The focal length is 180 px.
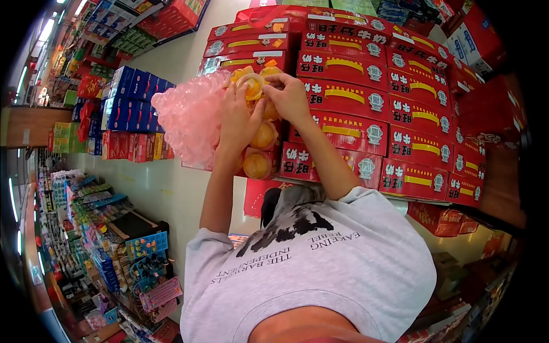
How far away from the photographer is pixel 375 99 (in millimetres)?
381

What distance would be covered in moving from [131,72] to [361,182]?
1757mm

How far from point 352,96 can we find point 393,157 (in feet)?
0.648

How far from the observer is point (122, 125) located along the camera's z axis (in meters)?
1.081

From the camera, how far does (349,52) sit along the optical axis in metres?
0.384

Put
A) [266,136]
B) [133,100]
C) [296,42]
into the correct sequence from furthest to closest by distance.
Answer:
[133,100]
[296,42]
[266,136]

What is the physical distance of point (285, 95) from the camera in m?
0.310

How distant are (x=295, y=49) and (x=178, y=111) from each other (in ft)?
1.242

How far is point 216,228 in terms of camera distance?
373mm

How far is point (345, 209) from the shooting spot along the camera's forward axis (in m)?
0.320

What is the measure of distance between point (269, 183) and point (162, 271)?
5.287 ft

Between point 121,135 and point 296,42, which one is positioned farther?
point 121,135

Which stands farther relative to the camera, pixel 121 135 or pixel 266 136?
pixel 121 135

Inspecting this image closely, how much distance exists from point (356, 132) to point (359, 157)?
6.5 centimetres

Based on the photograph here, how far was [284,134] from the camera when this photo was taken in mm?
468

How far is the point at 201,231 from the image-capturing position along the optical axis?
13.94 inches

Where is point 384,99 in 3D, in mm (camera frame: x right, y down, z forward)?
(333, -196, 373)

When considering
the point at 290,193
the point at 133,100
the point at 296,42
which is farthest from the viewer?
the point at 133,100

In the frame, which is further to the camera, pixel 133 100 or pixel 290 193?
pixel 133 100

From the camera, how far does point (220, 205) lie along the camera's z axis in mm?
362

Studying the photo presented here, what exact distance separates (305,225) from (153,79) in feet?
5.824

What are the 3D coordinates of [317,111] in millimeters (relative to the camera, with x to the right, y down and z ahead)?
(138, -151, 426)

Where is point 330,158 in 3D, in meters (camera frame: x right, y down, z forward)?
(0.131, -0.022, 0.334)
